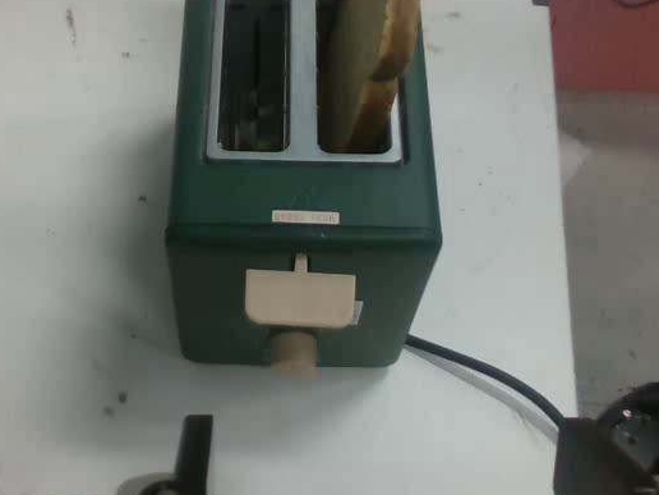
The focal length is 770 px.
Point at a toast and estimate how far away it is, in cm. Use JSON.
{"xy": [372, 56], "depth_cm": 36.4}
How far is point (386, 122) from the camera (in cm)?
38.0
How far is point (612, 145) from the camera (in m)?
1.276
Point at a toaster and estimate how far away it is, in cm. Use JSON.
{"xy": [302, 274], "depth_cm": 36.0}
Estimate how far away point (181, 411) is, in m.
0.478
